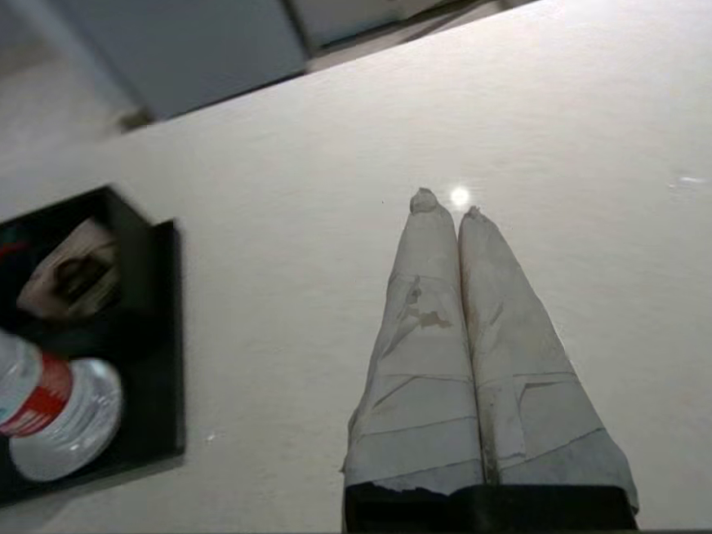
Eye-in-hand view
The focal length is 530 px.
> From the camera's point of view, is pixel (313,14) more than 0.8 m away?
Yes
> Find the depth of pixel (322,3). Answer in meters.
1.71 m
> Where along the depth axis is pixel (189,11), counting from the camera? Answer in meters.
1.61 m
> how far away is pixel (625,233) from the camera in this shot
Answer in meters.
0.43 m
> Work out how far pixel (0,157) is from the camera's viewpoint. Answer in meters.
2.11 m
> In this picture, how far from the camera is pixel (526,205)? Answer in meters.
0.47 m
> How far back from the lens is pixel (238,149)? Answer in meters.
0.62 m
